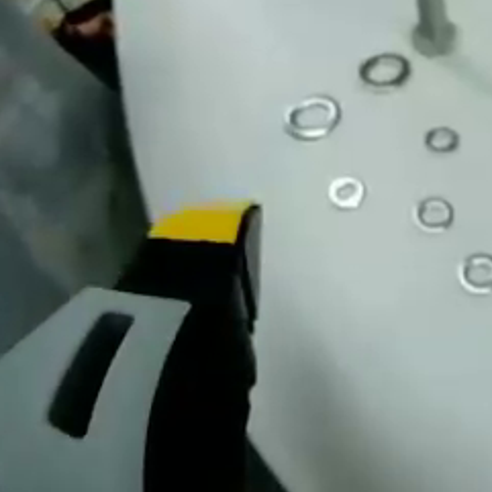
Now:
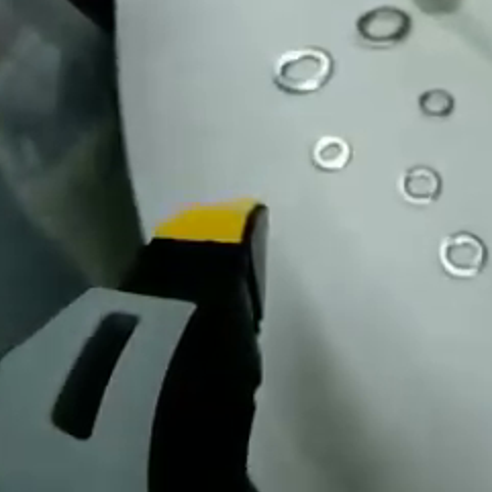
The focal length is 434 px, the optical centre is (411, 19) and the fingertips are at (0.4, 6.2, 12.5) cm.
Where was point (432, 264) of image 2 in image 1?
[450, 285]
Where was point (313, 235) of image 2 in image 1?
[332, 269]
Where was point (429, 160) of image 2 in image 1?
[440, 192]
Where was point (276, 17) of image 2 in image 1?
[279, 67]
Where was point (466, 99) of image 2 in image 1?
[469, 134]
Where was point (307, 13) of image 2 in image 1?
[310, 62]
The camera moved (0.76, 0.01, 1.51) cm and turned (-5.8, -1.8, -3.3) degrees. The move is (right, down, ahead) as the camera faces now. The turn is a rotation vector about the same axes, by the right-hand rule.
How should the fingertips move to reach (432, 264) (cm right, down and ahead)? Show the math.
Match in image 1: (450, 285)
Lens distortion: too large to triangulate
Depth by eye ~ 14.8 cm
Right of the camera ~ 0.8 cm
Down from the camera ~ 9.5 cm
Offset = (right, down, depth) - fingertips = (0.8, 9.5, 14.8) - (0.4, 6.2, 12.5) = (0.4, 3.3, 2.3) cm
If I closed now, would that point be between the fingertips? no
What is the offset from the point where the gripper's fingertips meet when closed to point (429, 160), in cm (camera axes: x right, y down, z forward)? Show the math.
Match in image 1: (440, 192)
Lens distortion: too large to triangulate
Depth by eye ~ 18.7 cm
Right of the camera ~ 0.8 cm
Down from the camera ~ 6.3 cm
Offset = (right, down, depth) - fingertips = (0.8, 6.3, 18.7) - (0.4, 6.2, 12.5) = (0.4, 0.1, 6.2) cm
If I closed now, would that point be between the fingertips? no
